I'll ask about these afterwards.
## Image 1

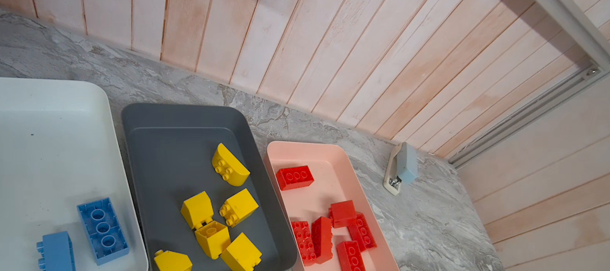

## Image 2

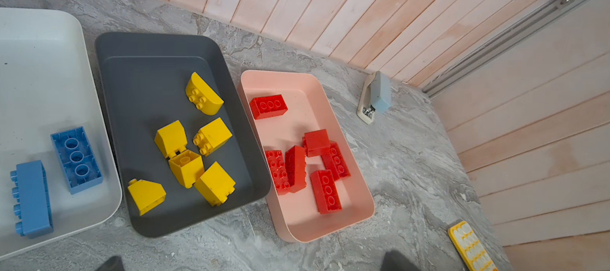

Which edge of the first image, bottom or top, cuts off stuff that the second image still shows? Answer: Bottom.
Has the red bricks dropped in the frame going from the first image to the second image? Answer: No.
